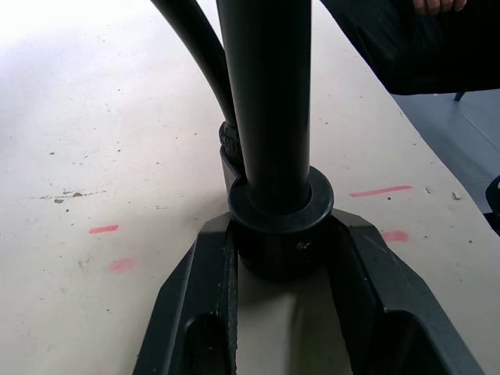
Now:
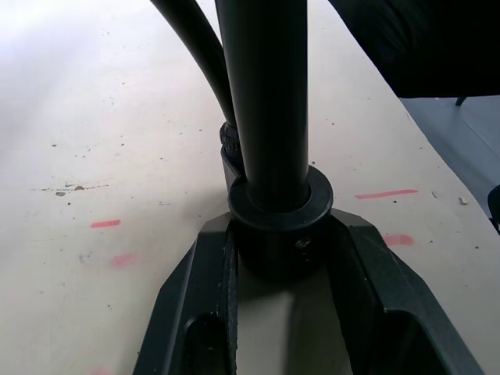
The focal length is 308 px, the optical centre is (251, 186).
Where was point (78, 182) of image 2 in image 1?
[76, 189]
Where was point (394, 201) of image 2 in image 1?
[388, 198]
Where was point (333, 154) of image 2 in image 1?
[327, 153]
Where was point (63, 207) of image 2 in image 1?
[62, 214]
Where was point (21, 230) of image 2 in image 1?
[21, 238]
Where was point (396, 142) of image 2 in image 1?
[390, 139]
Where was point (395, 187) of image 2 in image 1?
[389, 184]
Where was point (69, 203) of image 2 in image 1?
[67, 210]
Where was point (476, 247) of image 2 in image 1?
[470, 241]
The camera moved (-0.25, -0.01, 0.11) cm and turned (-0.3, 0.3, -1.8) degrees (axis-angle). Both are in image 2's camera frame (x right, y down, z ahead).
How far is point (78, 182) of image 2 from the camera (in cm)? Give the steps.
Same point in image 1: (76, 189)
Lens distortion: small
With the camera's turn undone = (76, 189) rotated by (0.3, -0.3, 1.8) degrees = (74, 182)
Disparity in x = 74 - 78 = -4 px, too small to triangulate
Depth ≈ 13.4 cm
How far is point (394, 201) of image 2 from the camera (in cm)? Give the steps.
Same point in image 1: (388, 198)
Lens distortion: small
With the camera's turn undone = (388, 198) rotated by (0.3, -0.3, 1.8) degrees = (386, 201)
Disparity in x = 386 - 394 = -8 px, too small to triangulate
Depth ≈ 11.3 cm
